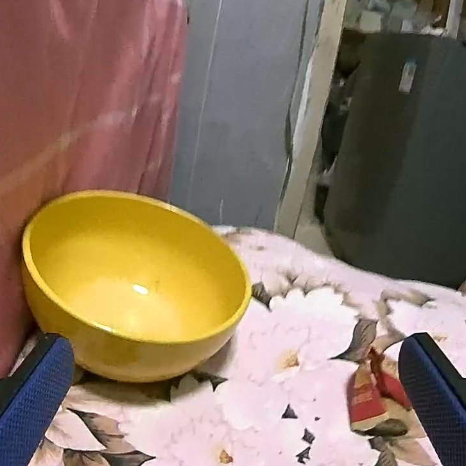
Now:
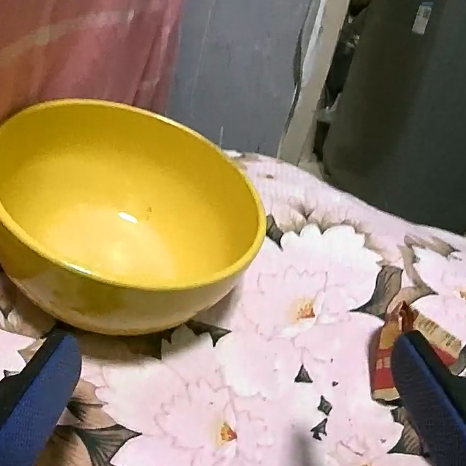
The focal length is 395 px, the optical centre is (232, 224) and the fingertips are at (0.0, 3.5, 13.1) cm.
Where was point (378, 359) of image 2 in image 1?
[354, 397]
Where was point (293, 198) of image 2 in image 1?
[281, 266]
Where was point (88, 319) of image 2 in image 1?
[111, 368]
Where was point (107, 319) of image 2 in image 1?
[126, 369]
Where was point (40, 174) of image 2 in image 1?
[67, 253]
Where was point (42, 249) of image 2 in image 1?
[74, 312]
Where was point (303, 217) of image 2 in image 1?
[288, 283]
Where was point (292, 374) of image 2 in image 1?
[280, 412]
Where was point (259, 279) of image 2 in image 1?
[251, 336]
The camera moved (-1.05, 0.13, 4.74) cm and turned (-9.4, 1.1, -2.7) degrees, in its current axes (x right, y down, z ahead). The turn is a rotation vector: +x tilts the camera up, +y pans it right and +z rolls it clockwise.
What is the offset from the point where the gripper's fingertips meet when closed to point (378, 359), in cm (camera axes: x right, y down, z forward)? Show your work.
Match in image 1: (354, 397)
Lens distortion: large, but it mostly cancels out here
Without the rotation = (354, 397) rotated by (9.4, -1.1, 2.7) degrees = (333, 329)
Disparity in x = 333 - 378 = -45 px
Pixels from centre = 333 - 232 = 101 px
Depth = (focal length · move right - pixels from centre · move ahead) / disparity = (395 · (-1.05) - 101 · 4.74) / (-45) = (-414.75 - 478.74) / (-45) = -893.49 / (-45) = 19.9 cm
Right of the camera ≈ 8.1 cm
Down from the camera ≈ 7.5 cm
From the fingertips = (right, down, depth) - fingertips = (8.1, 7.5, 19.9) - (0.0, 3.5, 13.1) = (8.1, 4.0, 6.8) cm
Would the fingertips close on that exact spot? no
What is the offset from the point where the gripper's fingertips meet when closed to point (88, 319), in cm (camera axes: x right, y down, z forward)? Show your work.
Match in image 1: (111, 368)
Lens distortion: too large to triangulate
Depth ≈ 14.5 cm
Right of the camera ≈ -5.7 cm
Down from the camera ≈ 3.7 cm
From the fingertips = (right, down, depth) - fingertips = (-5.7, 3.7, 14.5) - (0.0, 3.5, 13.1) = (-5.7, 0.2, 1.4) cm
Would the fingertips close on that exact spot? no
